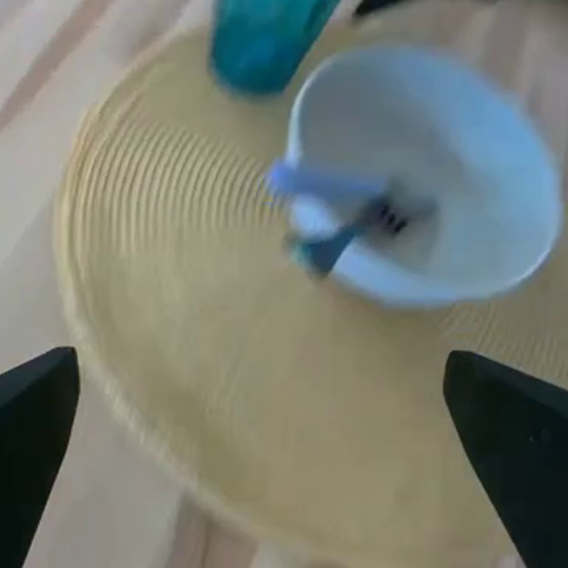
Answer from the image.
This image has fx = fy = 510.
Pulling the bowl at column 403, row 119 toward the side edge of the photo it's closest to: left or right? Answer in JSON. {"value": "right"}
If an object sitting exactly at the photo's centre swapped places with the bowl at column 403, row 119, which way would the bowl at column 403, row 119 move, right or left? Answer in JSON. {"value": "left"}
